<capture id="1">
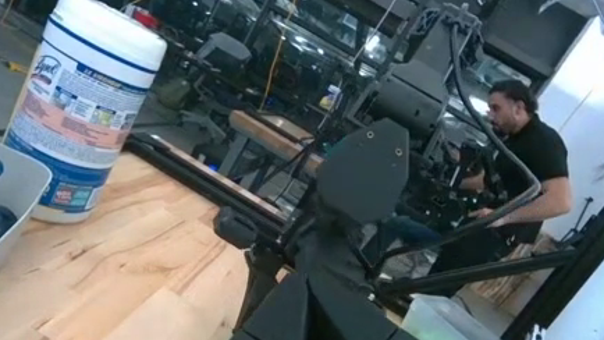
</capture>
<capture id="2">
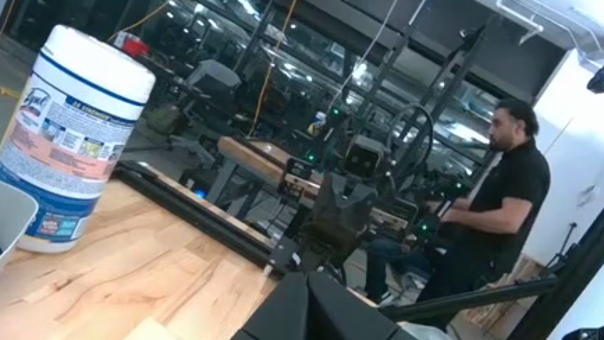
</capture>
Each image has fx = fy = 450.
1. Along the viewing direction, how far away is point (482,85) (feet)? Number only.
14.3
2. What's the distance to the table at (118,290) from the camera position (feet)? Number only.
1.5
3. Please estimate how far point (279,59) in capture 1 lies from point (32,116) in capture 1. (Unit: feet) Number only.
12.8
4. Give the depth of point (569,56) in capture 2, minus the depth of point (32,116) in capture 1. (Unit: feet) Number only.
12.3
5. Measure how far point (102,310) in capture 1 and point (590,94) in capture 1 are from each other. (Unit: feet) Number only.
14.6
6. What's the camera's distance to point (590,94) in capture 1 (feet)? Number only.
13.0
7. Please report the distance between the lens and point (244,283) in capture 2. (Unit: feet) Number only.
2.2
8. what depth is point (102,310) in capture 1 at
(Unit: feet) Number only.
1.2
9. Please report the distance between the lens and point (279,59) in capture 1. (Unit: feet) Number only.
13.7
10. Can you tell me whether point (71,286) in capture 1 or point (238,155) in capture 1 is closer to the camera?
point (71,286) in capture 1
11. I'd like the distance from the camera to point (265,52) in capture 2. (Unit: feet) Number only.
14.3
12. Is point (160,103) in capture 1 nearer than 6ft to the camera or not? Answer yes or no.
No
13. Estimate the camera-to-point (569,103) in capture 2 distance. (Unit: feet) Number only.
13.5
